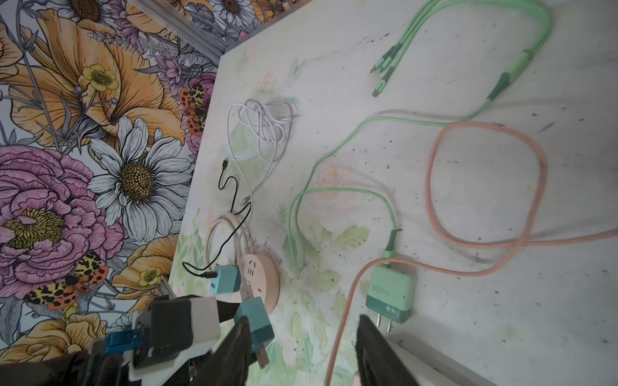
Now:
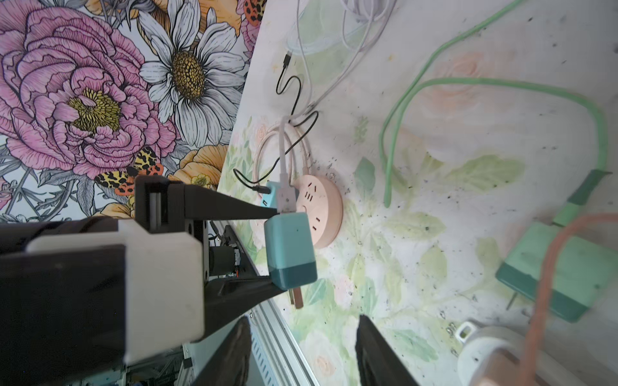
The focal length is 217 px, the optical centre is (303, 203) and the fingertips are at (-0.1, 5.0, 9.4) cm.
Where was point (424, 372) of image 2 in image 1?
out of view
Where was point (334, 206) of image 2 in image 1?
[271, 276]
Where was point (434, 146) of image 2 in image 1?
[326, 222]
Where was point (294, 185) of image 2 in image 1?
[239, 263]
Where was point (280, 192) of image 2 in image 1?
[225, 274]
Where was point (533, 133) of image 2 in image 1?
[368, 210]
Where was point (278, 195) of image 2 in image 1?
[223, 276]
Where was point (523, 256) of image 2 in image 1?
[373, 288]
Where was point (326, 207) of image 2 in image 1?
[264, 279]
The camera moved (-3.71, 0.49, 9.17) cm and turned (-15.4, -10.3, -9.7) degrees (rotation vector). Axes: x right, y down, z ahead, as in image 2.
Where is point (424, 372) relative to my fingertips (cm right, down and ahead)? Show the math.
In image 1: out of view, so can't triangulate
Depth ≈ 20.3 cm
Right of the camera ≈ 11.5 cm
Down from the camera ≈ 14.8 cm
From the fingertips = (right, down, depth) - fingertips = (11.5, 14.8, 20.3) - (-0.1, 5.0, 9.4) = (11.6, 9.8, 10.9) cm
Between the fingers? no
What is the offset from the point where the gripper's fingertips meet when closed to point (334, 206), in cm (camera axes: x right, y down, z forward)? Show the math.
In image 1: (271, 276)
Lens distortion: small
Corrected for the turn = (271, 276) rotated by (15.4, 10.3, 9.7) degrees = (305, 212)
Parallax in x = 305 - 334 = -29 px
Pixels from centre = 305 - 303 = 2 px
Depth = (focal length * move right - pixels from centre * move ahead) / parallax = (217 * (-3.71) - 2 * 9.17) / (-29) = (-805.07 - 18.34) / (-29) = -823.41 / (-29) = 28.4 cm
Right of the camera = (x - centre x) * depth / focal length = (334 - 303) * 28.4 / 217 = 4.1 cm
Down from the camera = (y - centre y) * depth / focal length = (206 - 203) * 28.4 / 217 = 0.4 cm
From the fingertips = (right, down, depth) - fingertips = (4.1, 0.4, 28.4) - (-0.1, 5.0, 9.4) = (4.2, -4.6, 19.0) cm
Between the fingers? no
